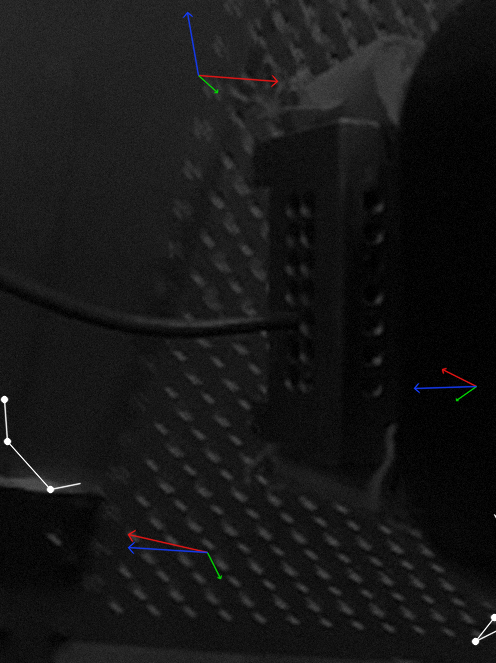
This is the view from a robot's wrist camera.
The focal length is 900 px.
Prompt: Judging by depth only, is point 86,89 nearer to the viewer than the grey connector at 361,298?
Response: No

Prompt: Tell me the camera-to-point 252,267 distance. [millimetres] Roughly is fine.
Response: Roughly 458mm

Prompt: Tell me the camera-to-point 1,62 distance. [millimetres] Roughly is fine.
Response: Roughly 398mm

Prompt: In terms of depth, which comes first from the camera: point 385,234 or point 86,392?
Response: Point 385,234

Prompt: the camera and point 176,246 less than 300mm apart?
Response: No

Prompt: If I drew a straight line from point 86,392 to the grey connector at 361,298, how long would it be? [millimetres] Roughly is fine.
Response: Roughly 351mm

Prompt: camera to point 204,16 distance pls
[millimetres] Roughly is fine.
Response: Roughly 418mm

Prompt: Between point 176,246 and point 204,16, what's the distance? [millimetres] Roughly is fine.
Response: Roughly 109mm

